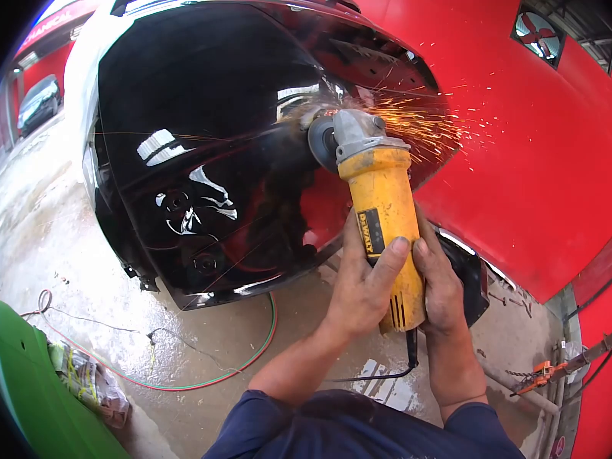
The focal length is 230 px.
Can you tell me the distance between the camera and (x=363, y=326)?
0.217 metres

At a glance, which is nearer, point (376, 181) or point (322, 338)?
point (376, 181)

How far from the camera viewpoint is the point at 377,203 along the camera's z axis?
220 mm

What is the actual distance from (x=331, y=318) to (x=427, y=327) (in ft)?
0.413

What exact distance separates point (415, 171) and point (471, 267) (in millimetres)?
2101

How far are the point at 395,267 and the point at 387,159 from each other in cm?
10.4

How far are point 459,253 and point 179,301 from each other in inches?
96.80

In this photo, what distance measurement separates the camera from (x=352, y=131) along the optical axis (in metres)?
0.235

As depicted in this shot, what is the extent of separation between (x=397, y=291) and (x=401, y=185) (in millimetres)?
109

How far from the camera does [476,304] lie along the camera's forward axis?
1.675 m

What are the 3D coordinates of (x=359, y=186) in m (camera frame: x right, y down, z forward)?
(0.055, -0.044, 0.232)

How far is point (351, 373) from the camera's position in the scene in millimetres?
1330

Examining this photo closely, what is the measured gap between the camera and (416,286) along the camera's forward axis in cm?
22.1

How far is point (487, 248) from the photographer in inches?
87.00

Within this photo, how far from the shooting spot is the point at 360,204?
0.237 metres

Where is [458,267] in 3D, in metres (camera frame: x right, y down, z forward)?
(1.478, 0.364, 1.912)

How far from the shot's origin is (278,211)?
28.1 centimetres

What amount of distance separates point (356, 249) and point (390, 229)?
4.3cm

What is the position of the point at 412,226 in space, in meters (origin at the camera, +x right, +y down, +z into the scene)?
(0.109, -0.003, 0.223)
